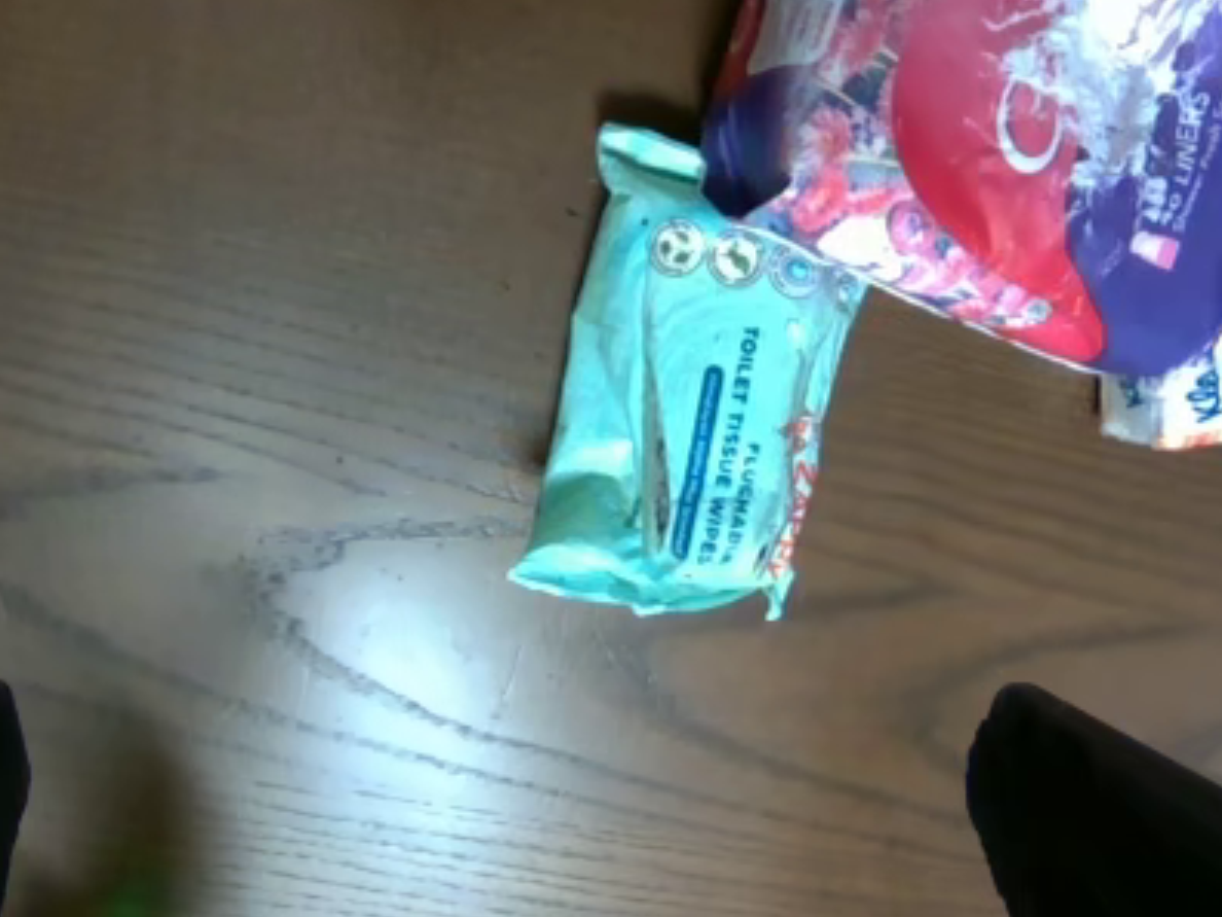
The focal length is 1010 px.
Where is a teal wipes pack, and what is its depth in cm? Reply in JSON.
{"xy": [714, 313], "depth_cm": 24.6}
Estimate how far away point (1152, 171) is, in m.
0.209
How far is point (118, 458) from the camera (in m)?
0.280
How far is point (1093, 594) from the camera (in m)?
0.308
